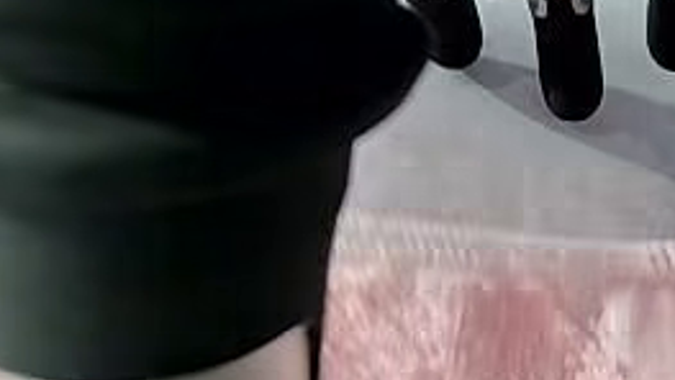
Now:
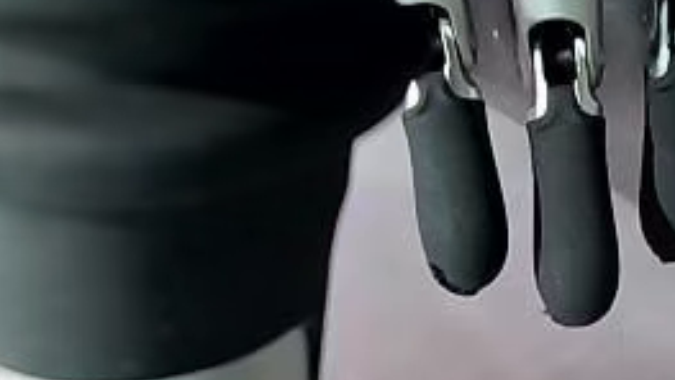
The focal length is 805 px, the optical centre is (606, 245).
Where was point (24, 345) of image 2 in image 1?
on the gripper
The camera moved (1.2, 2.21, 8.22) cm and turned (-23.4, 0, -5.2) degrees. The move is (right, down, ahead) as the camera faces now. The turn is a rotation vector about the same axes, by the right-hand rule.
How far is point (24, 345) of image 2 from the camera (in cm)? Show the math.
In image 1: it moves with the camera, so can't triangulate
Estimated depth ≈ 6.3 cm
